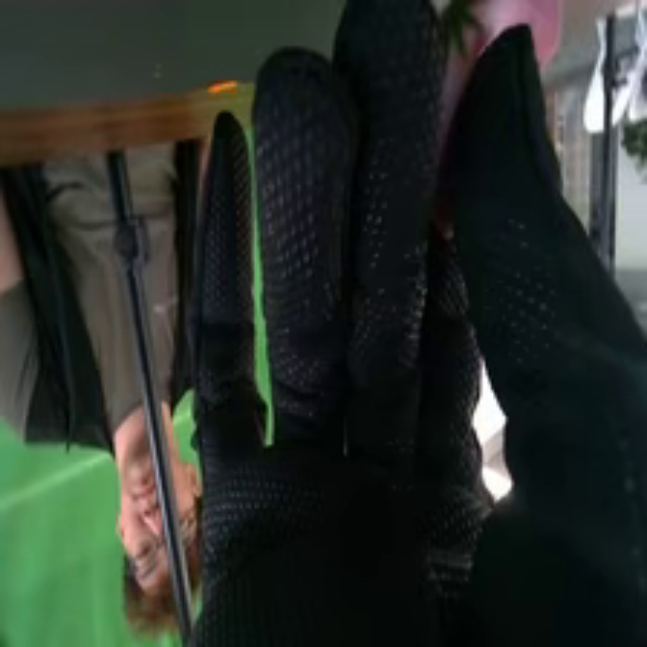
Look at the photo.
So how far away from us is the surface at [67, 512] in this picture? Measure in millimeters. Reply in plain English. Estimated at 1081 millimetres.
From this vantage point, how far off is the surface at [85, 619]? Measure in millimeters. Reply in plain English. Its depth is about 1113 millimetres.
What's the distance to the surface at [183, 316] from the camera position? Measure in millimeters. Reply in plain English. Estimated at 772 millimetres.
Is the surface at [163, 168] at less than 300 millimetres from the camera? no
What is the distance between the camera and the surface at [114, 599]? Measure in millimeters. Reply in plain English. It's roughly 1156 millimetres from the lens.
Determine the distance from the surface at [47, 504] to the surface at [67, 512]. Measure in millimeters. Reply in plain English. Roughly 57 millimetres.
How far is the surface at [154, 166] from me, looking through this camera? Measure in millimeters. Reply in plain English. About 704 millimetres.
